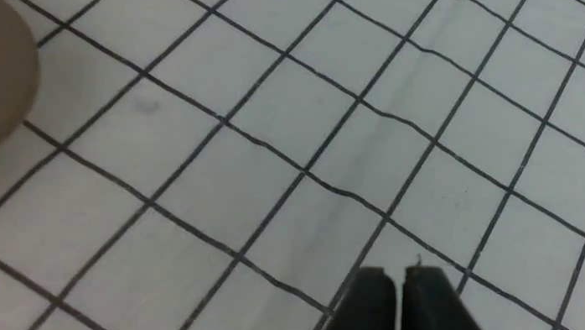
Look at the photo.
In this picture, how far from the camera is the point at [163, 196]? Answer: 29.6 cm.
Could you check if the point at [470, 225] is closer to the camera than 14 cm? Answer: No.
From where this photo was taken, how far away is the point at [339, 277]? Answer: It's about 28.9 cm away.
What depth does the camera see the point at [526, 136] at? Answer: Looks like 34.4 cm.
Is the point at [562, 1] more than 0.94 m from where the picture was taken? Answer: No.
